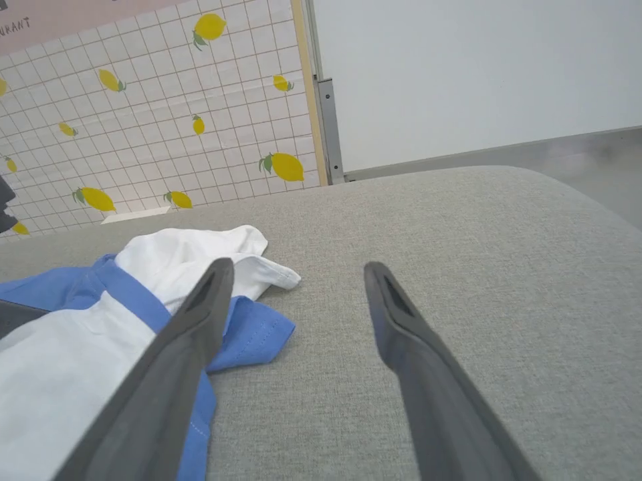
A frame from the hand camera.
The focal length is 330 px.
what depth is the white panel at (494,67) at
Answer in a sentence. The white panel at (494,67) has a depth from the camera of 951 millimeters.
In three-dimensional space, how far apart are the white panel at (494,67) and point (66,204)? Answer in a sentence. The distance from the white panel at (494,67) to point (66,204) is 1327 millimeters.
What's the camera depth reading for point (394,319)? Answer in a sentence. The camera sees point (394,319) at a depth of 89 millimeters.
Point (39,174) and point (381,405): which of them is farther from the lens? Answer in a sentence. Comparing point (381,405) and point (39,174), the more distant object is point (39,174).
Looking at this photo, what's the depth of point (527,208)? Answer in a sentence. The depth of point (527,208) is 342 millimeters.
From this vantage point, how far off is point (294,418)? Answer in a sentence. Along the camera's viewing axis, point (294,418) is 188 millimeters out.
Of point (354,286) and point (66,204), which is a longer way from the camera? Answer in a sentence. For point (354,286) versus point (66,204), the deeper object is point (66,204).
